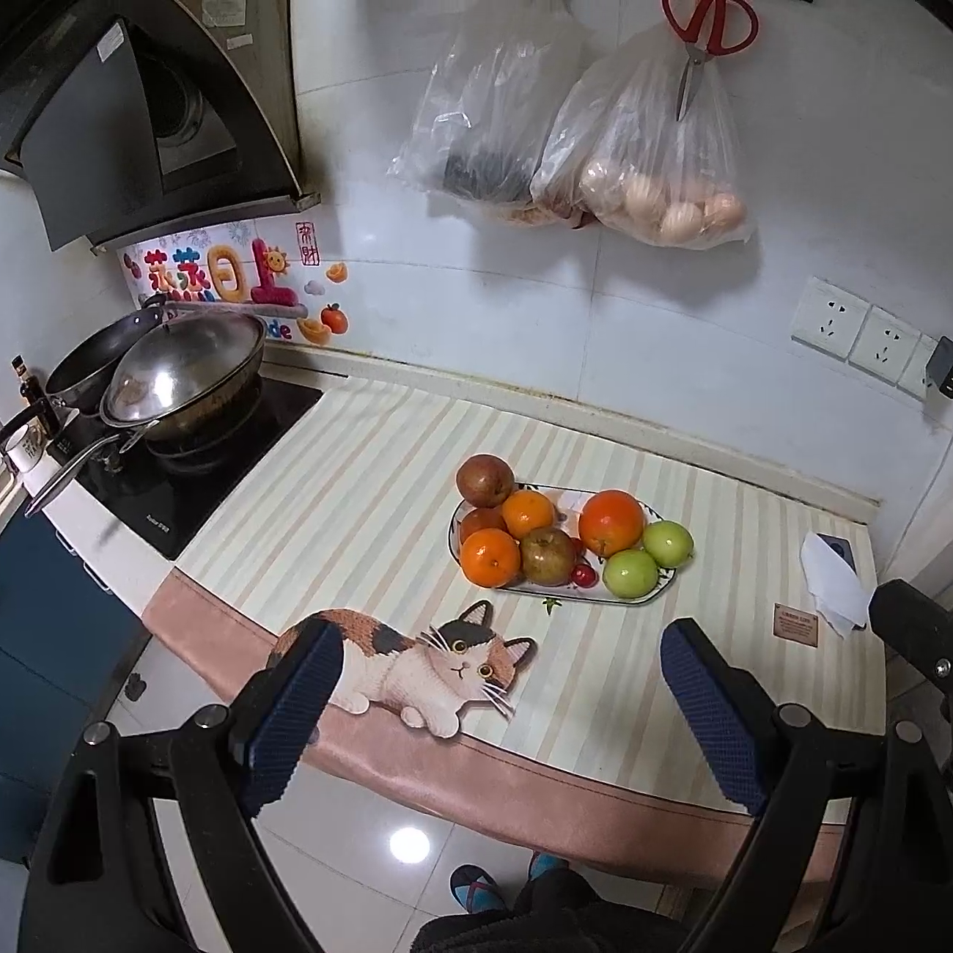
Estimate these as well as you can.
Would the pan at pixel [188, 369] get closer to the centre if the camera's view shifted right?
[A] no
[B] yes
[A] no
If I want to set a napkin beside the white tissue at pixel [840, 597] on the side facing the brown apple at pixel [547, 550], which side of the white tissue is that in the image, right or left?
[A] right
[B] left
[B] left
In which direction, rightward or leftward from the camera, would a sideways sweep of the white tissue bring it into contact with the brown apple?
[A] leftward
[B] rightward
[A] leftward
